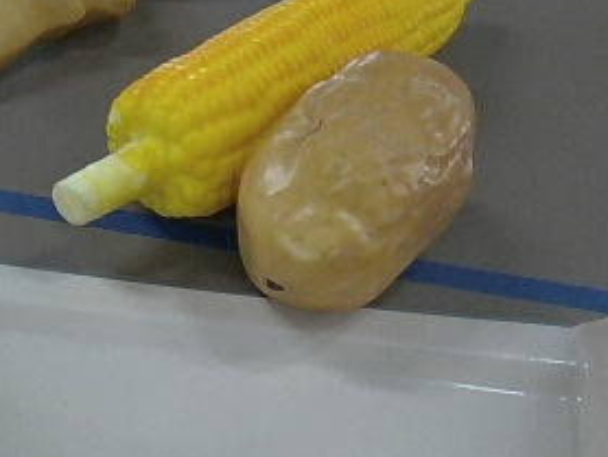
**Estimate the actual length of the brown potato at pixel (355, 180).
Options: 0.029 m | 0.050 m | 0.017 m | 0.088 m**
0.088 m

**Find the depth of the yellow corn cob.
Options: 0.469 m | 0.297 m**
0.297 m

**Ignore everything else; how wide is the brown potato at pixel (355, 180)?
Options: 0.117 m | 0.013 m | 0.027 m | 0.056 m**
0.056 m

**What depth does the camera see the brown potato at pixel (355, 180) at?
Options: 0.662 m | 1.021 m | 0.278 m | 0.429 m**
0.278 m

